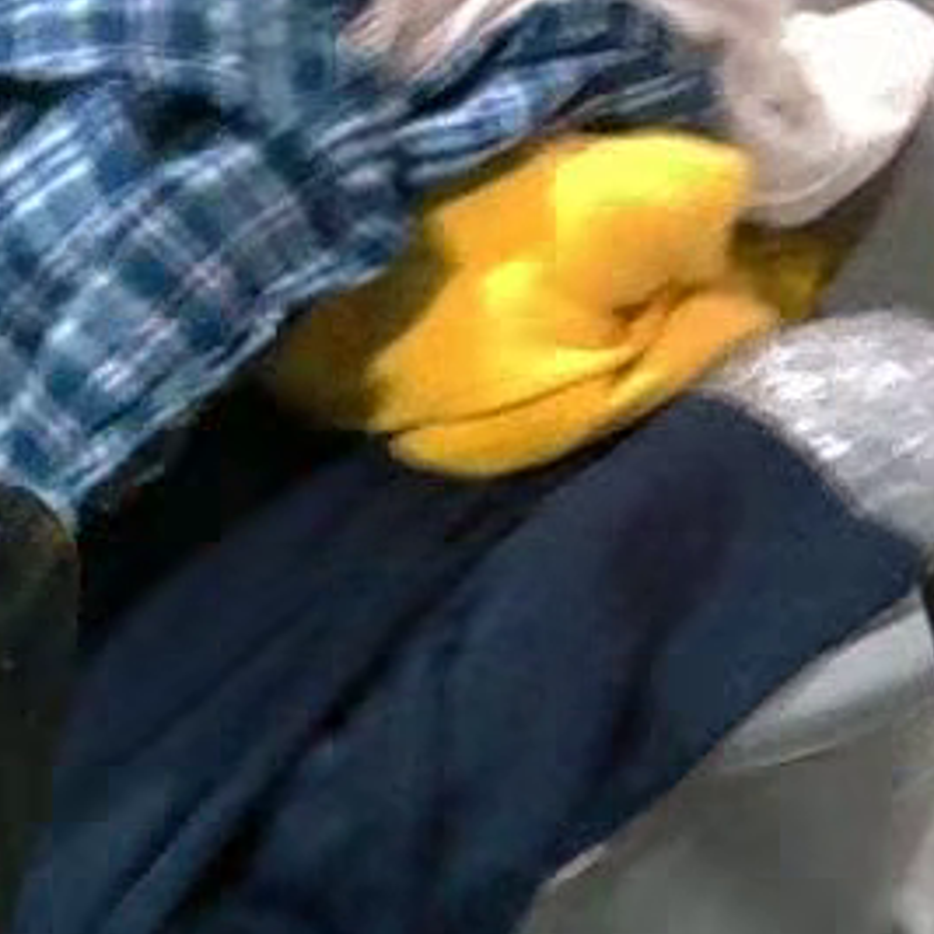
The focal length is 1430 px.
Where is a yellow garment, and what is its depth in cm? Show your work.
Position in the image: (554, 281)
Endpoints: (337, 428), (747, 187)
Apparent size = √((747 - 337)² + (428 - 187)²) = 476 px
Physical size ≈ 11.9 cm
Distance = focal length · physical size / apparent size = 1430 · 11.9 / 476 = 35.8 cm
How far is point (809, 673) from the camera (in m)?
0.331
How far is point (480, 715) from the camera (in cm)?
29.6
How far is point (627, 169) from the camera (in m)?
0.338
